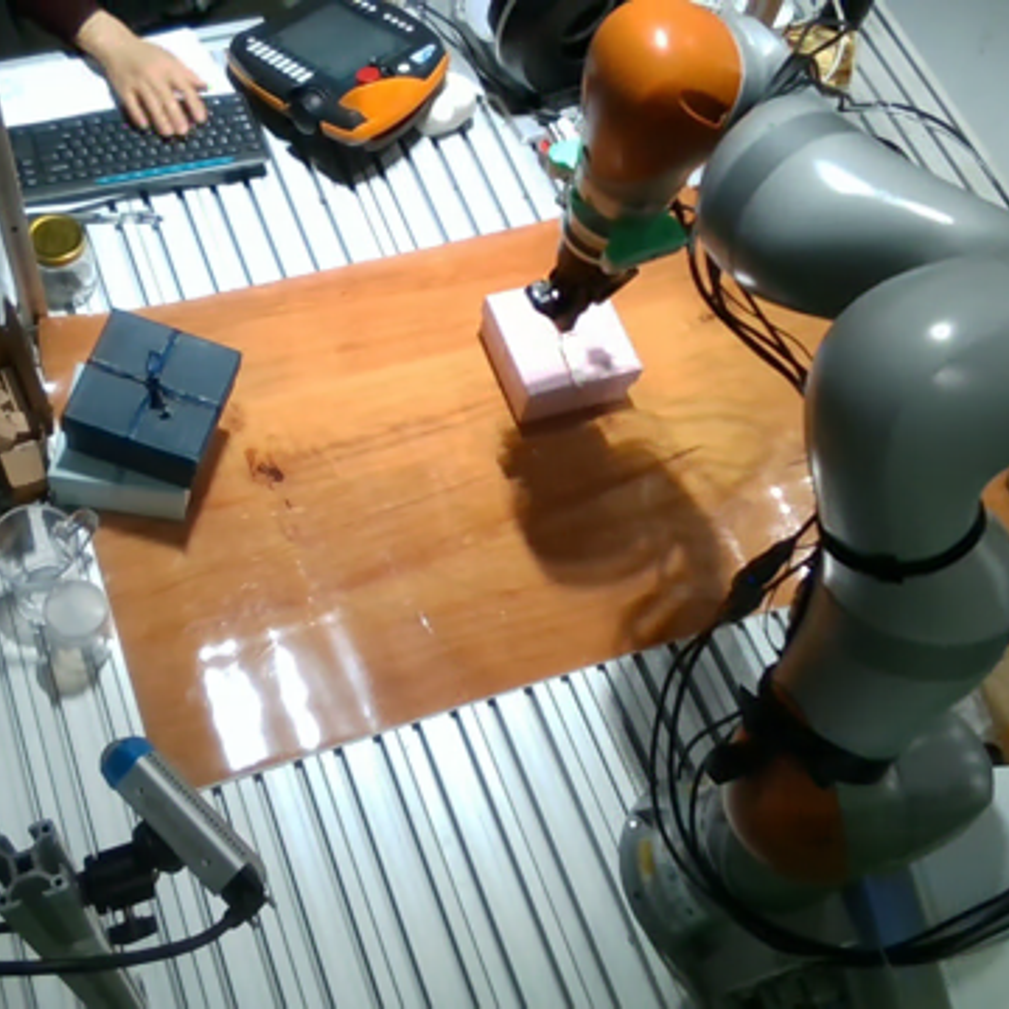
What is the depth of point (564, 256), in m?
1.268
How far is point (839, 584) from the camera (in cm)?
88.9
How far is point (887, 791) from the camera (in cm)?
93.5
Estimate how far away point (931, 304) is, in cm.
75.6
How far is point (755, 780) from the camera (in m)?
0.966
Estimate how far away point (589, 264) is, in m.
1.247
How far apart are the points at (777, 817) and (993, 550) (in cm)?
26.1
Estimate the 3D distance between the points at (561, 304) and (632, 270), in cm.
8.0
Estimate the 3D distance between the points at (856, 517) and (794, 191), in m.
0.231
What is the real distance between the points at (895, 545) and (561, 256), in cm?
55.8
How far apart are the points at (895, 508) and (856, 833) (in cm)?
29.2
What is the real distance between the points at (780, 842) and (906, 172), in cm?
49.4
